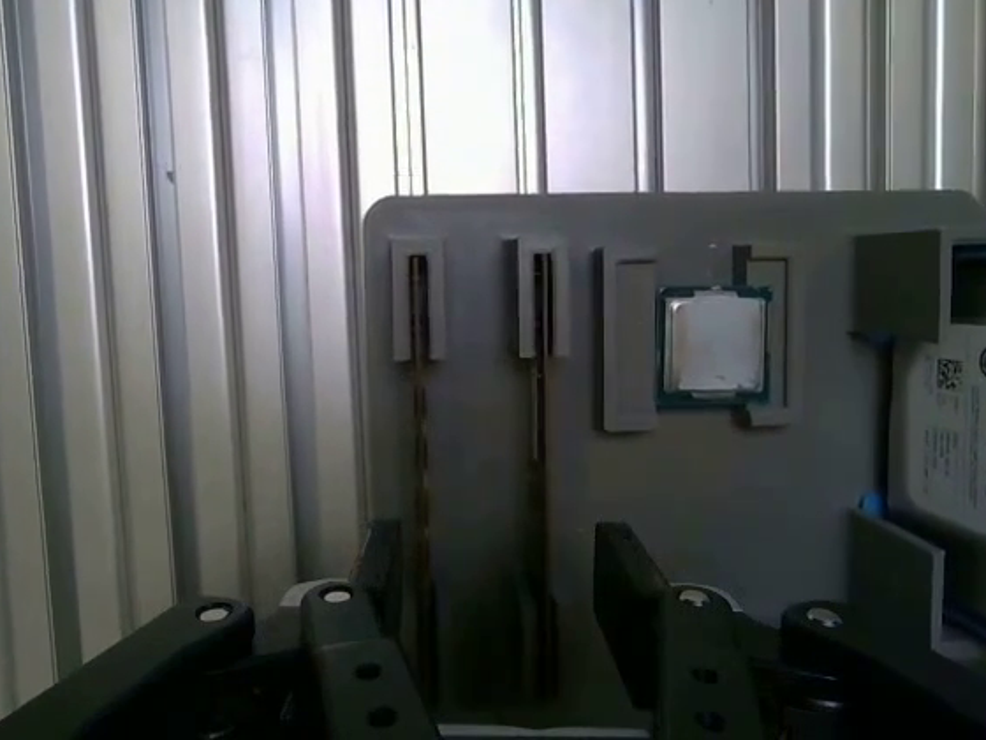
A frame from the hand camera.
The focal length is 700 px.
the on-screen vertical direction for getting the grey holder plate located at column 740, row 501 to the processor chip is up
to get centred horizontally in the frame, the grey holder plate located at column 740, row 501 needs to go left.
